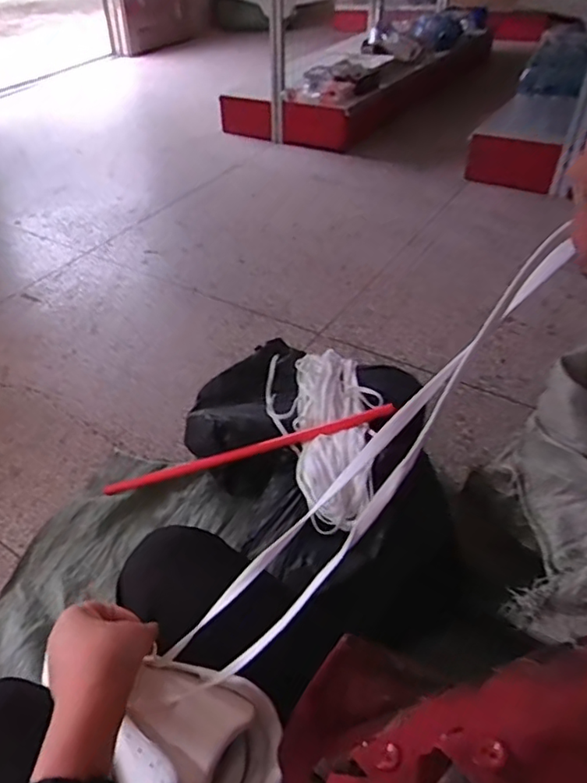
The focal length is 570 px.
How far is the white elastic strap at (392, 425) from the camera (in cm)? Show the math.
Edges: (570, 243), (178, 668)
True size: about 36.2 cm
Apparent size = sqrt((570 - 178)^2 + (668 - 243)^2) = 578 px
Depth = focal length * true size / apparent size = 570 * 36.2 / 578 = 35.7 cm
